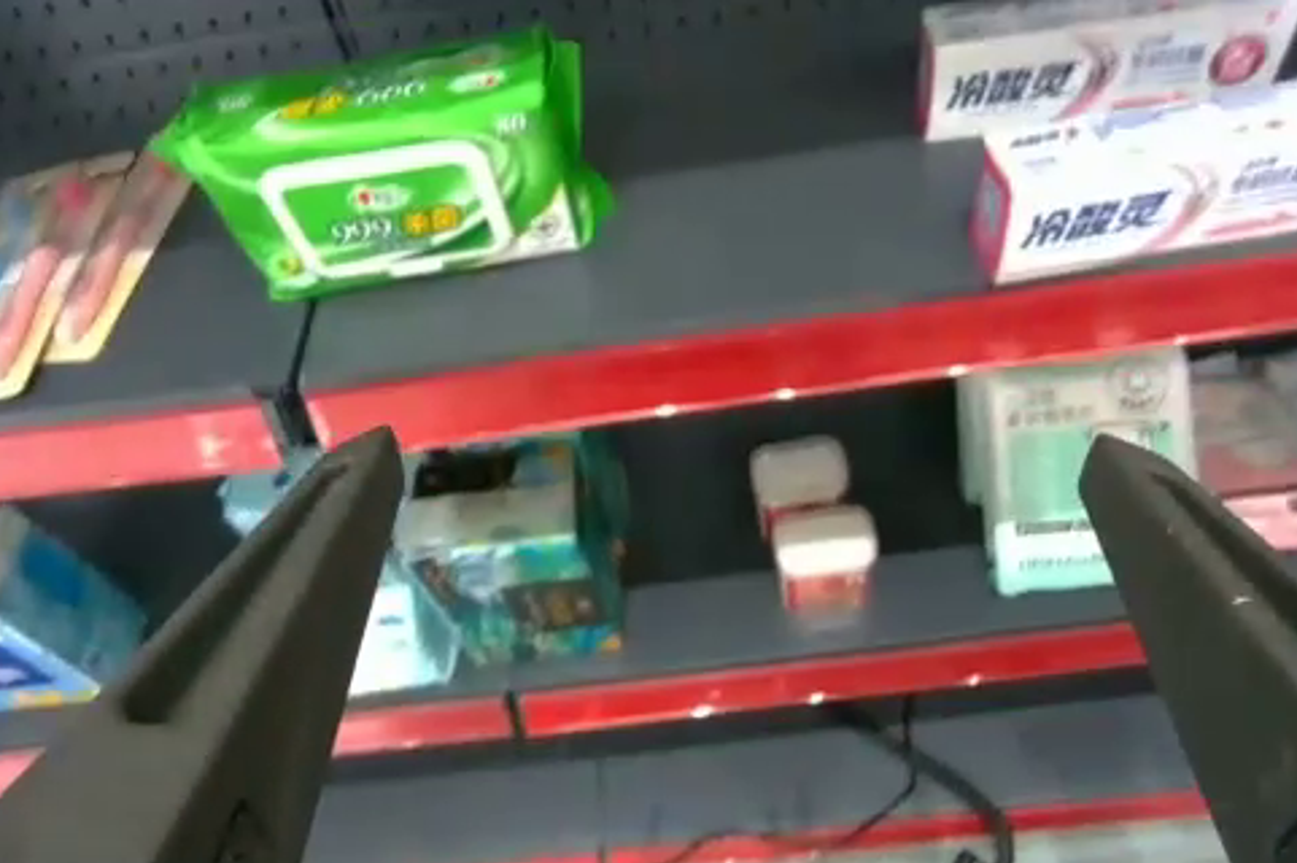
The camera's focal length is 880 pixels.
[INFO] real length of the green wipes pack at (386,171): 185 millimetres
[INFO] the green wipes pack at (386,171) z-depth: 428 millimetres
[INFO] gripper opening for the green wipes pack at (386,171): 107 millimetres
